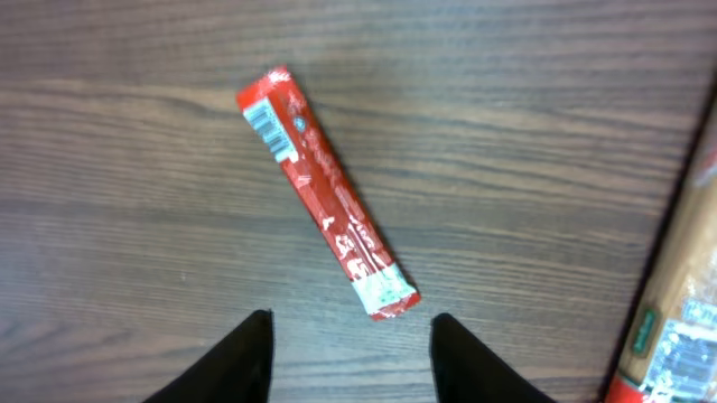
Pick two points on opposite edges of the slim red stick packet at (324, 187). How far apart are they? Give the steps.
Physical size ≈ 15.6 cm
Endpoints: (258, 81), (402, 311)
Size in pixels = √((402 - 258)² + (311 - 81)²) = 271 px
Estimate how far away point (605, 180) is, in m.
0.20
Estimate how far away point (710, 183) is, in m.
0.18
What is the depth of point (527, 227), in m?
0.21
